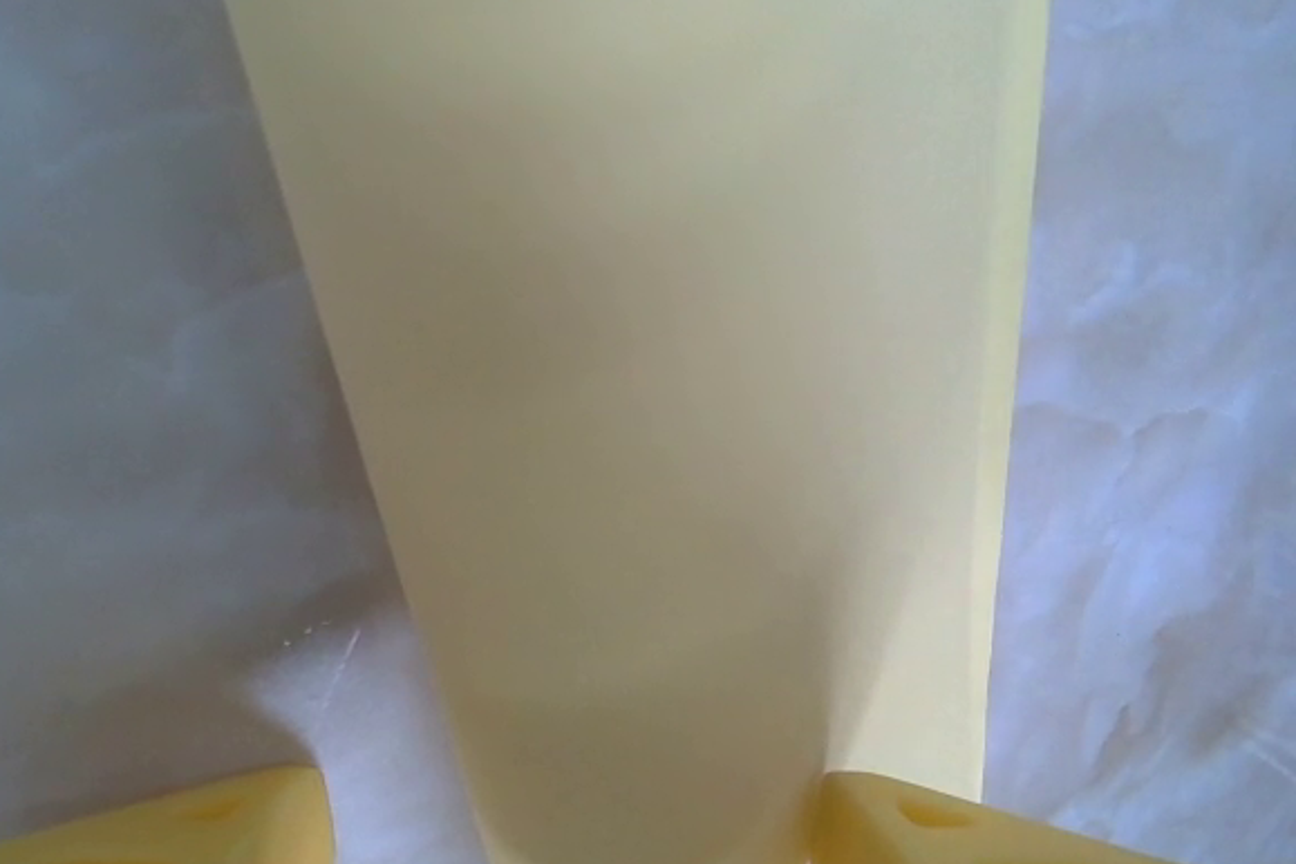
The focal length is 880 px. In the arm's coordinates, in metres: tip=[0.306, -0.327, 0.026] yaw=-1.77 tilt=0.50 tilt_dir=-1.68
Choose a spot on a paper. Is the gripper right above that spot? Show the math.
Paper: pixel (692, 392)
Spot straight below the gripper: (527, 750)
Error right in the picture ≈ 0.019 m
Error up in the picture ≈ 0.041 m
Picture right, in the arm's axes = (cos(yaw), sin(yaw)) = (cos(-1.77), sin(-1.77)) = (-0.198, -0.980)
Picture up, in the arm's axes = (-sin(yaw), cos(yaw)) = (0.980, -0.198)
Move = error right · picture right + error up · picture up = 0.019 · (-0.198, -0.980) + 0.041 · (0.980, -0.198) = (0.036, -0.027) m
Target = tip + move = (0.306, -0.327) + (0.036, -0.027) = (0.342, -0.354) m
Length of the move = √(0.036² + (-0.027)²) = 0.045 m
Lined up (within 0.02 m)? 0.045 ≥ 0.02, so no
